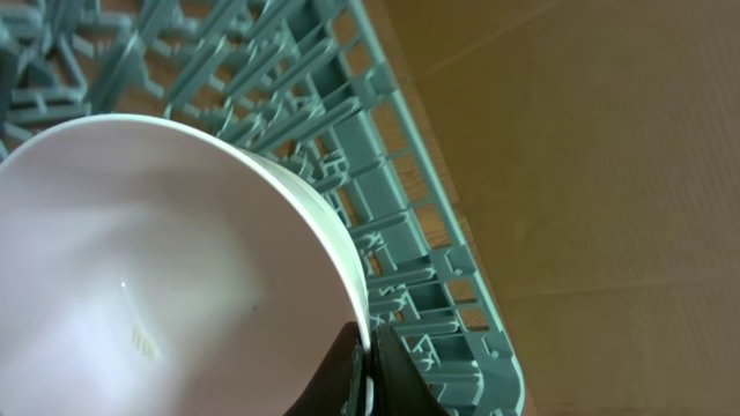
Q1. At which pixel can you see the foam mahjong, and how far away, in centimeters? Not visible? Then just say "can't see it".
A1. can't see it

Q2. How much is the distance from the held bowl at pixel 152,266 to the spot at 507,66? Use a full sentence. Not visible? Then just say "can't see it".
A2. The direct distance between the held bowl at pixel 152,266 and the spot at 507,66 works out to 50.9 centimeters.

